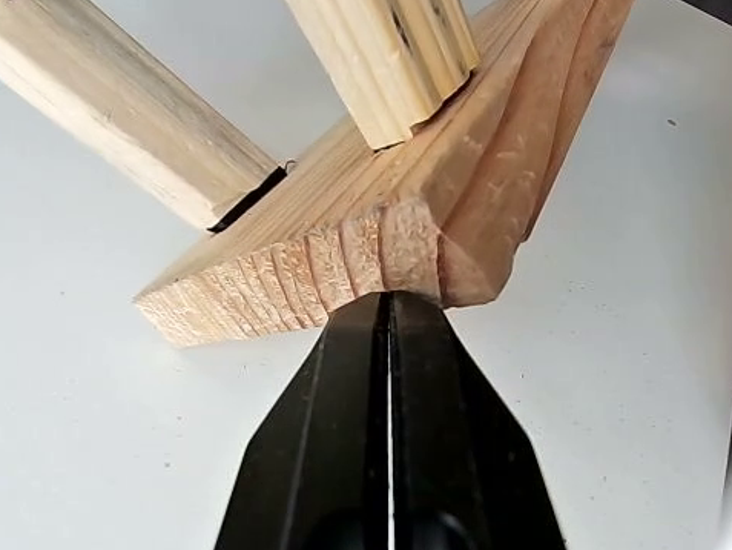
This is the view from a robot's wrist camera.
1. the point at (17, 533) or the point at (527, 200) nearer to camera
point at (527, 200)
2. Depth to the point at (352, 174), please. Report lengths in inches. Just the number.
4.6
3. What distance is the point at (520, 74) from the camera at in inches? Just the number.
4.6
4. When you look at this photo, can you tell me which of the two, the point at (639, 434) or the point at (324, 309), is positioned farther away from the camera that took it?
point at (639, 434)
